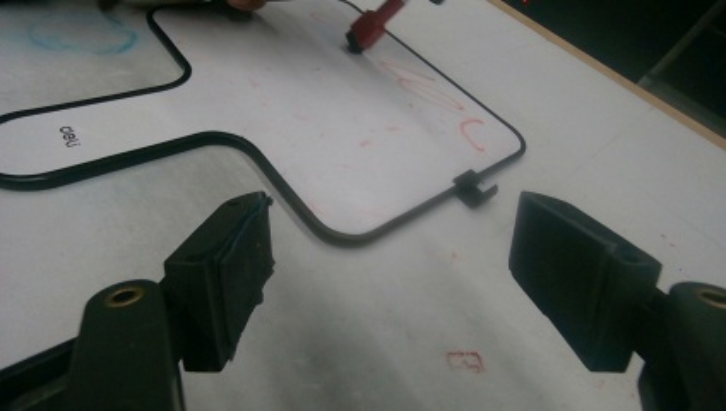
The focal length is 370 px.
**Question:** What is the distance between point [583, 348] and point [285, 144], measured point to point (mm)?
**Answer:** 144mm

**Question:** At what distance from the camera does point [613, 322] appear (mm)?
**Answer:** 70mm

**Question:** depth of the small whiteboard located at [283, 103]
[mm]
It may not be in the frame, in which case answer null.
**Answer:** 198mm

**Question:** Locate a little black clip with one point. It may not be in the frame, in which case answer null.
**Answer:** [473, 185]

